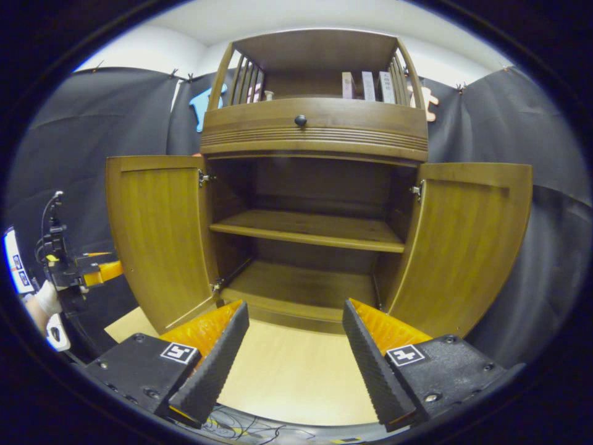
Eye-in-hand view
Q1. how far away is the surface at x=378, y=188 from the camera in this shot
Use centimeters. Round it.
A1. 76 centimeters.

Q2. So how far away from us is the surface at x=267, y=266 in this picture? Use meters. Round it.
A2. 0.90 meters.

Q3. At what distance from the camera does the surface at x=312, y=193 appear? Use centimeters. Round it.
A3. 84 centimeters.

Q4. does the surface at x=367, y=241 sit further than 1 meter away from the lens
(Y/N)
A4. N.

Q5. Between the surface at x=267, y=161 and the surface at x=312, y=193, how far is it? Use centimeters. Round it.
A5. 26 centimeters.

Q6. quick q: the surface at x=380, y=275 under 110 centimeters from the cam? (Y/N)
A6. Y.

